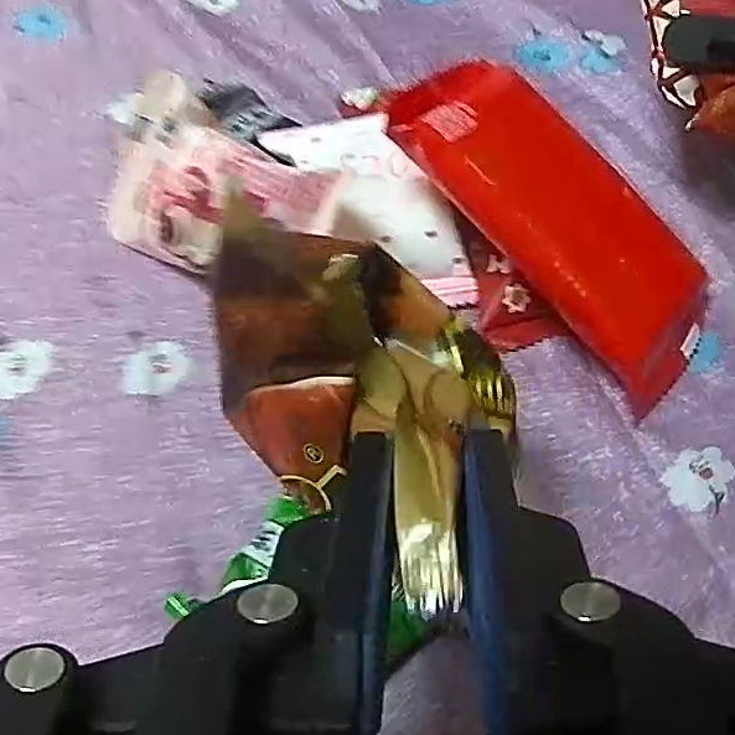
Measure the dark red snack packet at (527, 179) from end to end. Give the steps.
Real span ≈ 10.9 cm
Edges: (435, 75), (685, 358)
Span in pixels = √((685 − 435)² + (358 − 75)²) = 378 px
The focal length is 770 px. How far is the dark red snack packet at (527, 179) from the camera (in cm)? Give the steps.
Distance = focal length × real span ÷ span in pixels = 770 × 10.9 ÷ 378 = 22.2 cm
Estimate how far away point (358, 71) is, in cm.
29.9
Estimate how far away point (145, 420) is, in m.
0.177
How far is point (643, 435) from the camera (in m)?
0.195
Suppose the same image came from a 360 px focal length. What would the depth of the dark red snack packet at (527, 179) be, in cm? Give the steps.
Distance = focal length × real span ÷ span in pixels = 360 × 10.9 ÷ 378 = 10.4 cm
